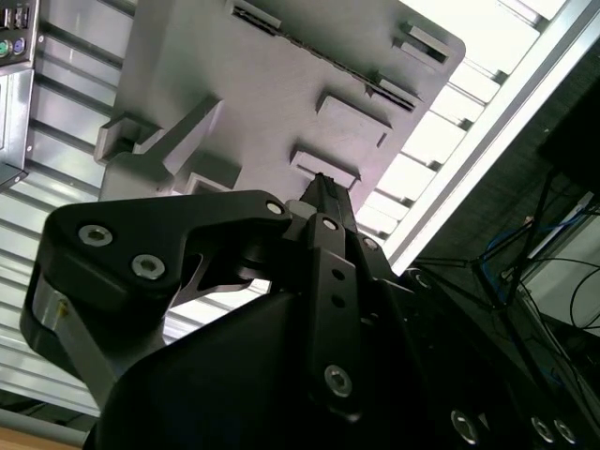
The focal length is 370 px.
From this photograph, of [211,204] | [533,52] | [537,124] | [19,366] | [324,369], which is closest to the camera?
[324,369]

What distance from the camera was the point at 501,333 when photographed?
4.856 feet

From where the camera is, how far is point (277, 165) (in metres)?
0.308

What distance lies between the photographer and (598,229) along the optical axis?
3.634ft

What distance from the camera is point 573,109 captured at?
3.515 ft

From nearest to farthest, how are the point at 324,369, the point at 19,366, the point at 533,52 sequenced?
1. the point at 324,369
2. the point at 533,52
3. the point at 19,366

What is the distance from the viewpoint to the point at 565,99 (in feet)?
3.488

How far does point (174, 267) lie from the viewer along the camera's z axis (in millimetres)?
78

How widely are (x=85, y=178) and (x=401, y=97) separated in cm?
27.5

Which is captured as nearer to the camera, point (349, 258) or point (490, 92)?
point (349, 258)

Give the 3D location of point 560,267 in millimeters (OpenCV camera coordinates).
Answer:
(851, 146, 1195)

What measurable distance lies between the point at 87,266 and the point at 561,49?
12.73 inches

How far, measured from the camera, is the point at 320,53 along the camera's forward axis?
0.259 metres

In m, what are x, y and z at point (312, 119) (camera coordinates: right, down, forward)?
(0.011, -0.080, 0.286)

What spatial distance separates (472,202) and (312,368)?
1.330m

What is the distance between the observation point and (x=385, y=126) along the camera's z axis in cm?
27.7

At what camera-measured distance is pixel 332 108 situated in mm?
272

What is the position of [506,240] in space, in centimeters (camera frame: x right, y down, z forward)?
(70.2, 6.0, 124.5)

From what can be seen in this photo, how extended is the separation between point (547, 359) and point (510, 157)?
2.036 ft

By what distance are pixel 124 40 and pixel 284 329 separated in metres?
0.274

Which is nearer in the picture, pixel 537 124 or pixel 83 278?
pixel 83 278

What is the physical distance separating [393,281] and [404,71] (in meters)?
0.203

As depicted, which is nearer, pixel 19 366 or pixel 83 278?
pixel 83 278
